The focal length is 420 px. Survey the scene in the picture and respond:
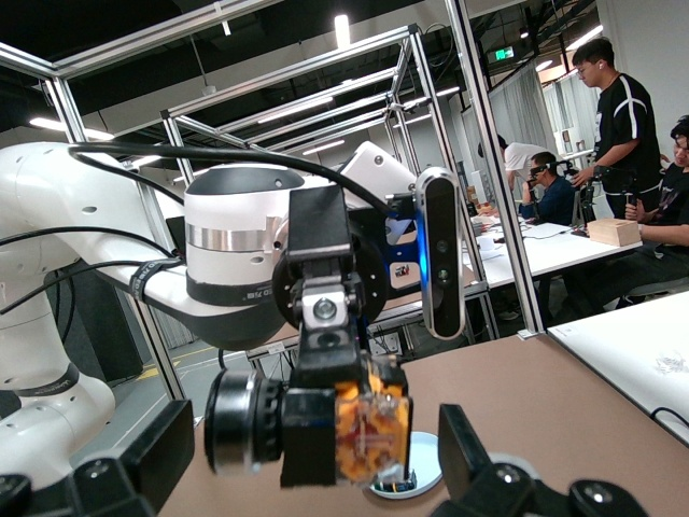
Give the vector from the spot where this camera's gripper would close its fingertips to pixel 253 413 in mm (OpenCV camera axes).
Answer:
(-30, 7, 18)

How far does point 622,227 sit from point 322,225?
7.920ft

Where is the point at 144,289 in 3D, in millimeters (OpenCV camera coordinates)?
(-189, 27, 387)

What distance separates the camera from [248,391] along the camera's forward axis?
188 millimetres

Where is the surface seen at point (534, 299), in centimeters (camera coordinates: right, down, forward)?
(57.8, 12.3, 128.0)

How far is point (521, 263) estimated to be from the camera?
4.153 ft

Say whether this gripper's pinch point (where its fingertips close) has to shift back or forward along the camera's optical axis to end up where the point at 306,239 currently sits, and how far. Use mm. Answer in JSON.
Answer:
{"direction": "forward", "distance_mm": 75}

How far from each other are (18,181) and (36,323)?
26.5 centimetres

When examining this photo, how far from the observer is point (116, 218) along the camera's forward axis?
0.43m

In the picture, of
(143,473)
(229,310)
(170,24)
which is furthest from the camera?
(170,24)

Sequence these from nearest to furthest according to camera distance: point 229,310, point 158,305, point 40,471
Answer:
point 229,310, point 158,305, point 40,471

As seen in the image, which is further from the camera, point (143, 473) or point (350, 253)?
point (350, 253)

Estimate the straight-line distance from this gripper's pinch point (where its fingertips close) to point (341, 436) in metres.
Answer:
0.02

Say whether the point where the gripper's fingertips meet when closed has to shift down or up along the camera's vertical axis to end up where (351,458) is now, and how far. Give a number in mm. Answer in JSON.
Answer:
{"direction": "down", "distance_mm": 25}

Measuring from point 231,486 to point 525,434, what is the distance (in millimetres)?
663

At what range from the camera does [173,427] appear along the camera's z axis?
0.13 meters

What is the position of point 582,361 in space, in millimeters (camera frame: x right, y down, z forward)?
(593, 255, 1040)

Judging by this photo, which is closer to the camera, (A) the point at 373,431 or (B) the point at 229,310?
(A) the point at 373,431

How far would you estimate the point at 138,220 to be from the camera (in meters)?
0.45

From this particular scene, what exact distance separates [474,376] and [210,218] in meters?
0.99

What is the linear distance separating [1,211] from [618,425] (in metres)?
1.02

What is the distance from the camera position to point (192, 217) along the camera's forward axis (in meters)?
0.32

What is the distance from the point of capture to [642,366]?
3.104 feet

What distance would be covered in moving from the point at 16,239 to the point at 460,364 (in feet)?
3.57

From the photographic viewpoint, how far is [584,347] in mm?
1107

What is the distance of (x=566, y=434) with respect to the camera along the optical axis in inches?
31.80

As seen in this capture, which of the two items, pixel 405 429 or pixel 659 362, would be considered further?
pixel 659 362
